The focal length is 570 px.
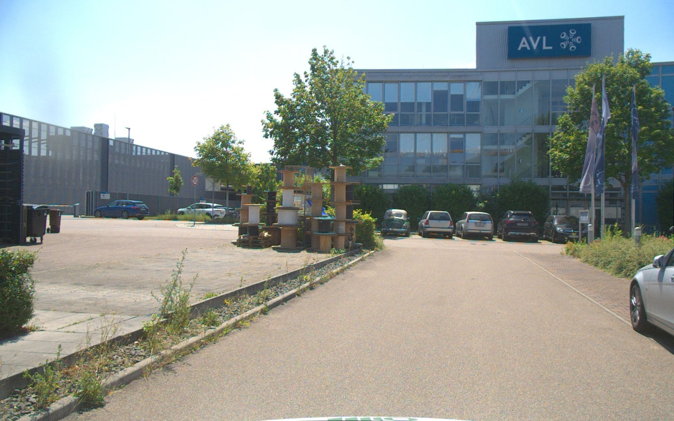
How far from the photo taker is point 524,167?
139 ft

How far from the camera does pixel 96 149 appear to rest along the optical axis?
219 ft

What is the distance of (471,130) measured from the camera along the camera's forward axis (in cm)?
4134

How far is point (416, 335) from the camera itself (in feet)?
23.5

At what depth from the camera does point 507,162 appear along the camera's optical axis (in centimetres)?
4307

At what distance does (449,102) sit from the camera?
41.7 m

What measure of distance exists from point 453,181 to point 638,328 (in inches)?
1345

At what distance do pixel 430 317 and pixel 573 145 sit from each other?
26541 mm

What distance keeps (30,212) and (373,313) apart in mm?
14466

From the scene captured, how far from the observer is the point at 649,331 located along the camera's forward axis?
24.3 ft

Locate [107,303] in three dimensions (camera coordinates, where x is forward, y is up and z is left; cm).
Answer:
(785, -128, 326)

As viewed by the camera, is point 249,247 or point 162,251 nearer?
point 162,251

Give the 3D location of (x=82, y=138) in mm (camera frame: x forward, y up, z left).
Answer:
(64364, 7401, 29493)

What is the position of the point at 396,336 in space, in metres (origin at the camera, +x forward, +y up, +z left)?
(7.12, -1.56, -0.68)

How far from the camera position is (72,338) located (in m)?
5.67

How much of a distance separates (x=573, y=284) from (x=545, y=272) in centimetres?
242

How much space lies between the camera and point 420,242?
2701 centimetres

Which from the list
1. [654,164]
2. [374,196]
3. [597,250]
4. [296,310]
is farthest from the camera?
[374,196]

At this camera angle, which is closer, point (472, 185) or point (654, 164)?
point (654, 164)

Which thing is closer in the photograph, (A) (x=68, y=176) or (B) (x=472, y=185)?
(B) (x=472, y=185)

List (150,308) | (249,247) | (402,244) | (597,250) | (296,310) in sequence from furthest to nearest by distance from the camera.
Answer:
(402,244)
(249,247)
(597,250)
(296,310)
(150,308)

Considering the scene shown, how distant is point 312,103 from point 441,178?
1215 centimetres

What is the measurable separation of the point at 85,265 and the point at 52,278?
2336mm
